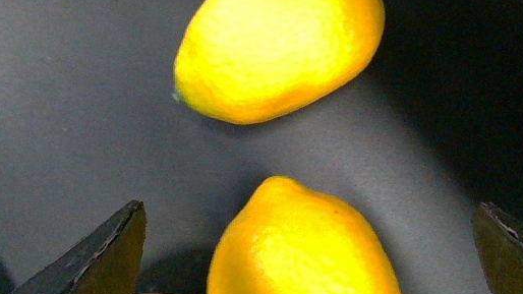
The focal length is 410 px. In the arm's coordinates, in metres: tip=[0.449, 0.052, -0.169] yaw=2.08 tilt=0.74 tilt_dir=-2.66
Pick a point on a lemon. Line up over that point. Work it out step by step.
Lemon: pixel (310, 279)
Spot straight below the gripper: (296, 216)
Offset right in the image ~ 0.004 m
Offset up in the image ~ -0.018 m
Image right, in the arm's axes = (cos(yaw), sin(yaw)) = (cos(2.08), sin(2.08)) = (-0.487, 0.873)
Image up, in the arm's axes = (-sin(yaw), cos(yaw)) = (-0.873, -0.487)
Move = offset right * image right + offset up * image up = 0.004 * (-0.487, 0.873) + (-0.018) * (-0.873, -0.487) = (0.014, 0.012) m
Target = tip + move = (0.449, 0.052) + (0.014, 0.012) = (0.463, 0.064) m
Length of the move = sqrt(0.014**2 + 0.012**2) = 0.018 m
Lined up before the move (within 0.02 m)? 0.018 < 0.02, so yes
